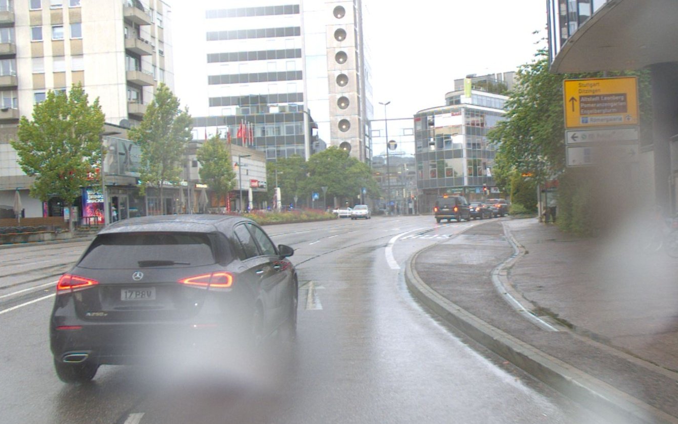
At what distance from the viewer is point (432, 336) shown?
9.53 meters

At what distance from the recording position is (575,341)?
812 centimetres

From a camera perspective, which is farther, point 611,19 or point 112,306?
point 611,19

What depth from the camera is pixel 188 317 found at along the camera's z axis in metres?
6.50

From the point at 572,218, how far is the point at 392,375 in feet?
95.5

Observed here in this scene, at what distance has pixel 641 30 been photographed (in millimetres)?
18715

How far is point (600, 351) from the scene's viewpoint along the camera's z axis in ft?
24.7

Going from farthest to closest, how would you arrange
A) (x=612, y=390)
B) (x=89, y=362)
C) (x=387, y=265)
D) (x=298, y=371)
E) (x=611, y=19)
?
1. (x=387, y=265)
2. (x=611, y=19)
3. (x=298, y=371)
4. (x=89, y=362)
5. (x=612, y=390)

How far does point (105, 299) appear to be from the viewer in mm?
6507

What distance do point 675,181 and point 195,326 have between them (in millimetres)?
20016

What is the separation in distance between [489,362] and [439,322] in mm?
2439

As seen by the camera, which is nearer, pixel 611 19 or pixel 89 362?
pixel 89 362

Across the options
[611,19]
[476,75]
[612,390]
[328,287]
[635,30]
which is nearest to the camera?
[612,390]

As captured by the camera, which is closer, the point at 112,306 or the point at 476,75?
the point at 112,306

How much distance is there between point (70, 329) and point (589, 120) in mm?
23576

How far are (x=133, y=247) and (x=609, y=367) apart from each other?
401 cm

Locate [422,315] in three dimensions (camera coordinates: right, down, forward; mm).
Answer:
(1133, 1341, 11094)

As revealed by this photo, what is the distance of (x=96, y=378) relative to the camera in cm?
649

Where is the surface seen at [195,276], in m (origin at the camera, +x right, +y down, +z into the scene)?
(-1.12, 0.48, 6.50)

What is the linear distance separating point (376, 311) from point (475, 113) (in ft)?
56.7

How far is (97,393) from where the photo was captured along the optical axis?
6406mm

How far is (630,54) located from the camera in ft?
71.4

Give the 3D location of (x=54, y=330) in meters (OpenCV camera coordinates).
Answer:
(-2.17, 0.86, 6.47)
